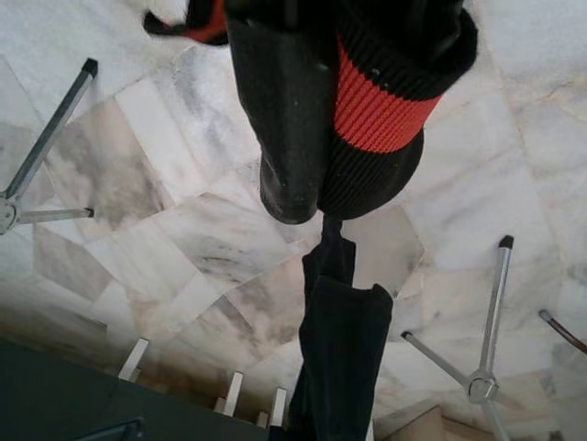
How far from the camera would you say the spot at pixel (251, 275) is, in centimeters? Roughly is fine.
That's 111 cm.
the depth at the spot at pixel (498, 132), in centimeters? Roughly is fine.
About 78 cm.
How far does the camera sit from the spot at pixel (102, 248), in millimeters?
1139 mm.
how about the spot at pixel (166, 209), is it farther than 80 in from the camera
no
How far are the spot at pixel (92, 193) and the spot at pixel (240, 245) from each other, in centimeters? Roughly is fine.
It comes to 44 cm.
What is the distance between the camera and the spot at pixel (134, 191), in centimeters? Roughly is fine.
It's roughly 99 cm from the lens.
